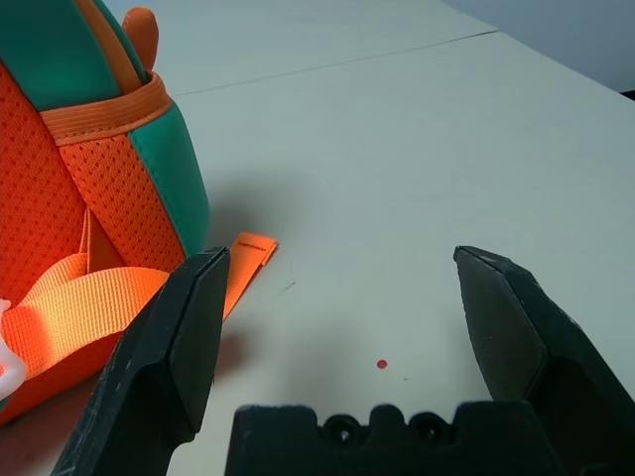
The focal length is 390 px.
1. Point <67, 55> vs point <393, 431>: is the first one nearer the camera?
No
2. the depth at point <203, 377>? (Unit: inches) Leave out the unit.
3.7
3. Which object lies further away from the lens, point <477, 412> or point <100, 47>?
point <100, 47>
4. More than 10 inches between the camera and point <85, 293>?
No
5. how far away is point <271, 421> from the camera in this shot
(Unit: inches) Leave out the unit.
2.4
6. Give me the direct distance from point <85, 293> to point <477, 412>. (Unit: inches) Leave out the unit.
5.3
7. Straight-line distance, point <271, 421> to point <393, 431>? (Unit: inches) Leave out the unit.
0.8
